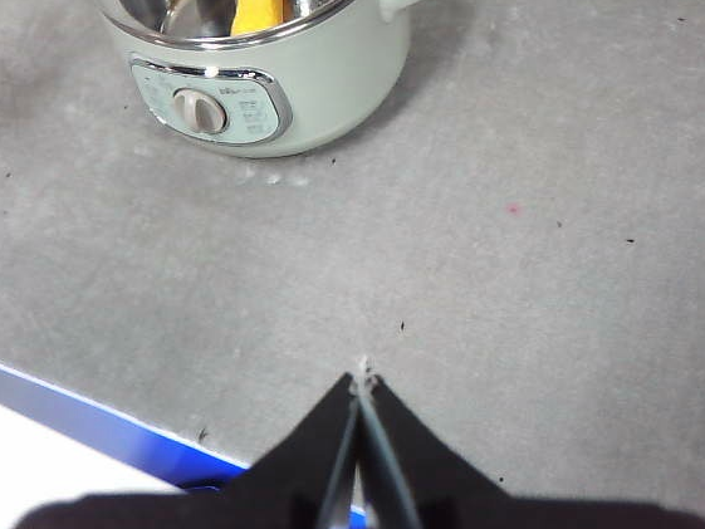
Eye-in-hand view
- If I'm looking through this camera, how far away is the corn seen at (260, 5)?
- 47.3 cm
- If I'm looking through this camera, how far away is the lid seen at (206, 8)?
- 51.3 cm
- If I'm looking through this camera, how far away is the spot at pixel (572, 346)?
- 39.7 cm
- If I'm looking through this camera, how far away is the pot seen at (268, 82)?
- 40.0 cm
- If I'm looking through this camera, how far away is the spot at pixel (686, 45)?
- 50.1 cm
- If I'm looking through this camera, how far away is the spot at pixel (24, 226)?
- 49.9 cm
